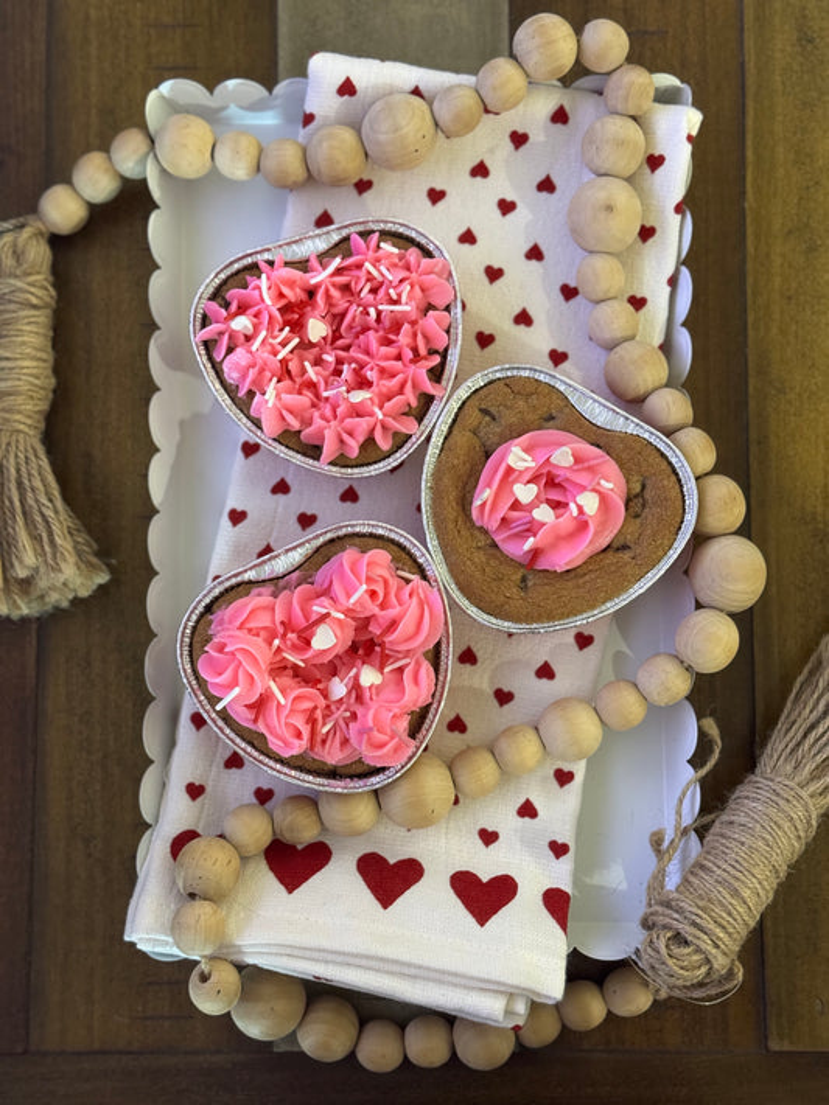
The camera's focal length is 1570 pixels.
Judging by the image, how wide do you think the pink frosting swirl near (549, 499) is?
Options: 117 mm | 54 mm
54 mm
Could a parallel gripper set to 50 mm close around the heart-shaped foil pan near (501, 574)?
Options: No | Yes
No
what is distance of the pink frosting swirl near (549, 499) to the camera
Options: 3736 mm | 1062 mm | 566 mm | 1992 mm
566 mm
